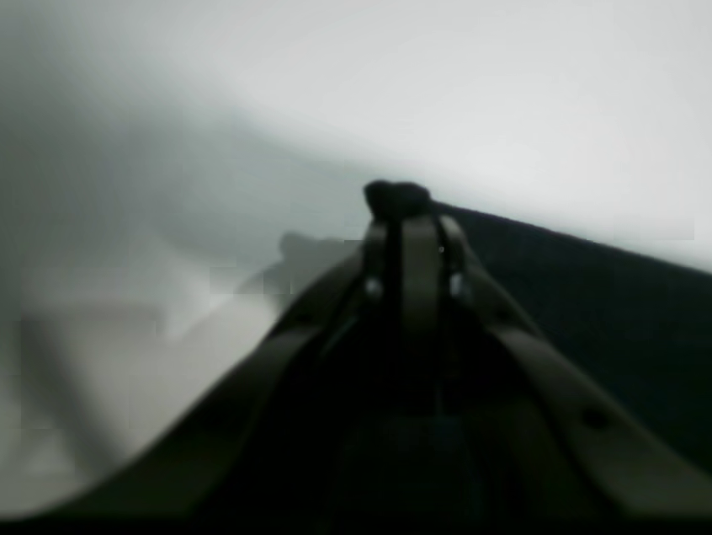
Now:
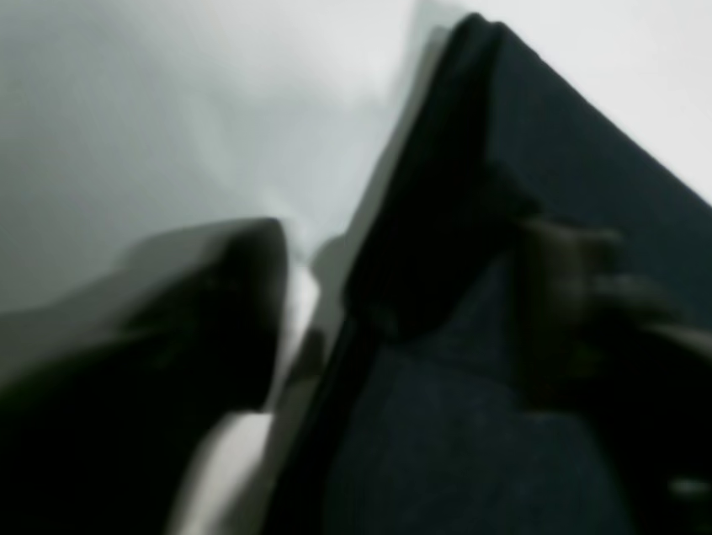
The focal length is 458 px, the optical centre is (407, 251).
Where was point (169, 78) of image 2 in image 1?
[213, 274]
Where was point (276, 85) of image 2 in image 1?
[268, 259]
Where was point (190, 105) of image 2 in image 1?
[226, 284]
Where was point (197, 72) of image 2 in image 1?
[225, 266]
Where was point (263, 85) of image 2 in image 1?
[261, 261]
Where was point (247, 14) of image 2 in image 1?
[244, 227]
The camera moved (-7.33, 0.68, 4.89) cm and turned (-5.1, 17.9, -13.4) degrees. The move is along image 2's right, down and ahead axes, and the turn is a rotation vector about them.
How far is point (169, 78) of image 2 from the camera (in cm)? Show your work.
Match in image 1: (213, 274)
Lens distortion: small
Corrected for the turn = (213, 274) rotated by (5.1, -17.9, 13.4) degrees = (16, 159)
Disparity in x = 16 - 169 = -153 px
Pixels from centre = 16 - 407 = -391 px
Depth = (focal length * move right - pixels from centre * move ahead) / disparity = (458 * (-7.33) - (-391) * 4.89) / (-153) = (-3357.14 - (-1911.99)) / (-153) = -1445.15 / (-153) = 9.4 cm
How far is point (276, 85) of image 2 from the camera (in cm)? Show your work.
Match in image 1: (268, 259)
Lens distortion: small
Corrected for the turn = (268, 259) rotated by (5.1, -17.9, 13.4) degrees = (96, 159)
Disparity in x = 96 - 276 = -180 px
Pixels from centre = 96 - 407 = -311 px
Depth = (focal length * move right - pixels from centre * move ahead) / disparity = (458 * (-7.33) - (-311) * 4.89) / (-180) = (-3357.14 - (-1520.79)) / (-180) = -1836.35 / (-180) = 10.2 cm
